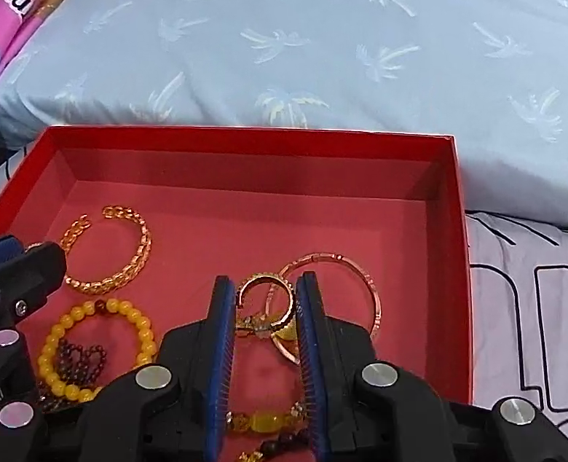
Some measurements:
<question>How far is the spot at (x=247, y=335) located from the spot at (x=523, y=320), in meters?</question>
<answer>approx. 0.13 meters</answer>
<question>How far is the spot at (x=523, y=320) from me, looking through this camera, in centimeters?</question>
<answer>approx. 19 centimeters</answer>
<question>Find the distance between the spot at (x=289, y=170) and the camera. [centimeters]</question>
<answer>approx. 24 centimeters</answer>
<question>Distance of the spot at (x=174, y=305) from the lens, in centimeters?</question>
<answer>approx. 22 centimeters</answer>
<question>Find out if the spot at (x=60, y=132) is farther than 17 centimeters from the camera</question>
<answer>yes</answer>
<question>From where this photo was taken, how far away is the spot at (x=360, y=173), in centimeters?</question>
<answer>approx. 23 centimeters</answer>
